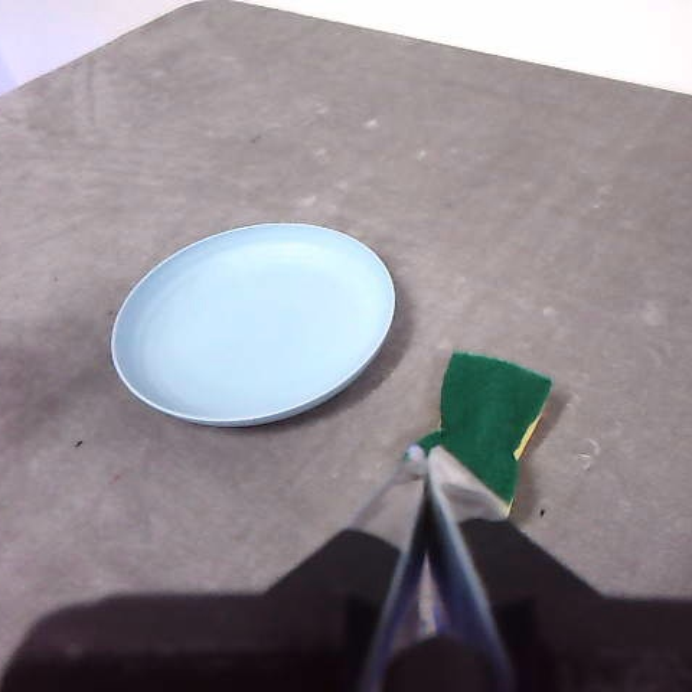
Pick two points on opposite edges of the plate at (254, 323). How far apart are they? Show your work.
Physical size ≈ 20.0 cm
Edge pixels: (113, 360), (393, 290)
Apparent size = √((393 - 113)² + (360 - 290)²) = 289 px
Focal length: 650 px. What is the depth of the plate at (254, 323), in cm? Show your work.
Depth = focal length × physical size / apparent size = 650 × 20.0 / 289 = 45.0 cm
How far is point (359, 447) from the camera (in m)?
0.416
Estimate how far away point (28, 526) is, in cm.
38.9
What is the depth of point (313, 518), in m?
0.385
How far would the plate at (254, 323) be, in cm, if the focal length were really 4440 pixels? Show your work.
Depth = focal length × physical size / apparent size = 4440 × 20.0 / 289 = 307.3 cm
